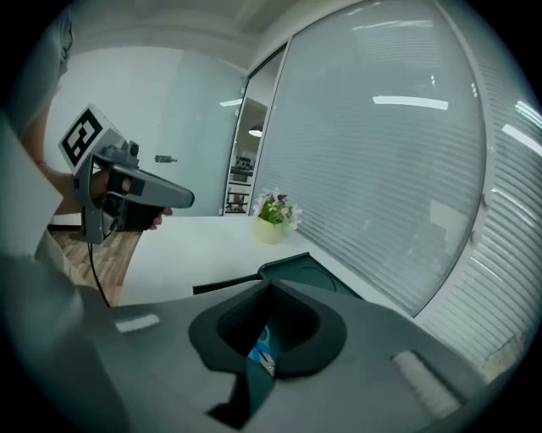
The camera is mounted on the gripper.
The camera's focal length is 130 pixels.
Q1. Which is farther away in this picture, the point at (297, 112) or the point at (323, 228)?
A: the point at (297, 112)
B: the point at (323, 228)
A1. A

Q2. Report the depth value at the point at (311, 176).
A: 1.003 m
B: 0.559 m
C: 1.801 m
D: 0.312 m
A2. B

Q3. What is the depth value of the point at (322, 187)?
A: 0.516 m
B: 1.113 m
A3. A

